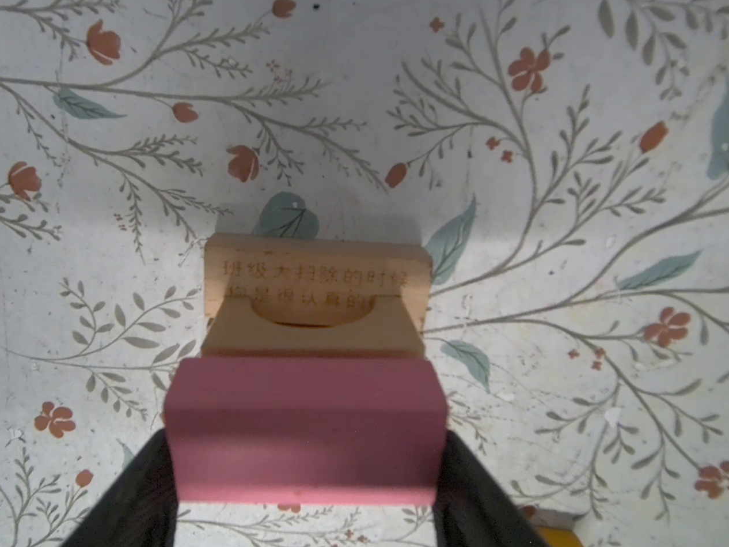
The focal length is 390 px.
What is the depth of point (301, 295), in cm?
12.9
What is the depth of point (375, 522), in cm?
17.2
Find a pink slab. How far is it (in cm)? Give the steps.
Location: (314, 432)
Edge pixels: (165, 428), (446, 432)
Apparent span = sqrt((446 - 165)**2 + (432 - 428)**2) = 281 px
True span ~ 5.9 cm
Depth = focal length * true span / apparent span = 390 * 5.9 / 281 = 8.2 cm
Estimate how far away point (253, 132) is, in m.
0.130
